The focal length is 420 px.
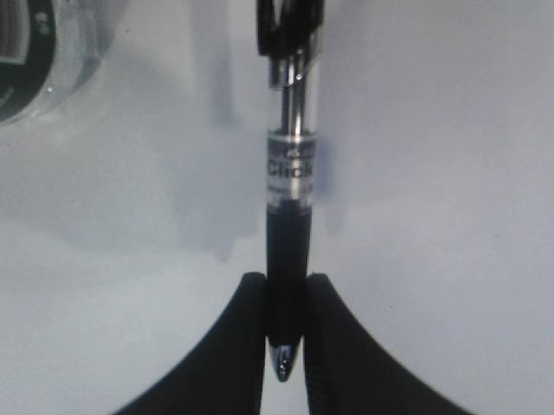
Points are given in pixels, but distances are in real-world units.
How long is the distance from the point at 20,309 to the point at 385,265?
146mm

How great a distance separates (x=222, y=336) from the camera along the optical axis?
0.280 feet

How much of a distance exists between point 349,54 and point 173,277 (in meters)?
0.107

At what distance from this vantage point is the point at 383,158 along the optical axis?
159mm

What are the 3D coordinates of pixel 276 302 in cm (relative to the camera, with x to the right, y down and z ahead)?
(0.0, 2.9, 11.5)

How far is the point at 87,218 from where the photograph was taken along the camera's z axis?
0.533ft

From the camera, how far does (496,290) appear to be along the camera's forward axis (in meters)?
0.173

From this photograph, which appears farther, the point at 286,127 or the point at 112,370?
the point at 112,370

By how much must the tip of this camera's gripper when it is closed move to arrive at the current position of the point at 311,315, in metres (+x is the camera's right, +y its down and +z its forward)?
(0.006, -0.003, -0.021)

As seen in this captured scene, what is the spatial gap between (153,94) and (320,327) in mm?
103

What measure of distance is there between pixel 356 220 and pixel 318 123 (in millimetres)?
40

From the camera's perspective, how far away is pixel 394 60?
0.492 ft

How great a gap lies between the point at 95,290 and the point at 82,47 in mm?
91

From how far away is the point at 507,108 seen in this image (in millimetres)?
155

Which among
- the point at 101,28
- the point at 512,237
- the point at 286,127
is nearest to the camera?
the point at 286,127

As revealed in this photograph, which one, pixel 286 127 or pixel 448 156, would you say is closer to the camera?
pixel 286 127

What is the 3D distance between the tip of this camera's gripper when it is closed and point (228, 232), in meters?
0.052

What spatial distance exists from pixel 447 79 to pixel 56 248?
0.158 metres

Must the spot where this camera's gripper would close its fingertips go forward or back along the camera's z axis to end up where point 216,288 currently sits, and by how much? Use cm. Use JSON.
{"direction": "forward", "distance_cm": 5.0}

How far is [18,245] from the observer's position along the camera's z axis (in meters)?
0.165

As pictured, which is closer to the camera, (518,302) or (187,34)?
(187,34)

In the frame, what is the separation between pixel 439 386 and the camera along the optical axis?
0.601 ft

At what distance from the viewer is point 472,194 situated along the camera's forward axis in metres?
0.163

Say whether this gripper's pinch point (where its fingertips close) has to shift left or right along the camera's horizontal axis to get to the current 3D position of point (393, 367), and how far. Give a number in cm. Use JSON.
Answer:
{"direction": "right", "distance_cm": 1.8}

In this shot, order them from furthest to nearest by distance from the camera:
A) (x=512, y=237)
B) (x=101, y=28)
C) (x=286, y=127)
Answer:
(x=512, y=237) → (x=101, y=28) → (x=286, y=127)

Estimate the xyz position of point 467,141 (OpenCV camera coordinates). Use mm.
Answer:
(70, -19, 158)

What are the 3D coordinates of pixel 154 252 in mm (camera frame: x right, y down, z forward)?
(-48, 23, 166)
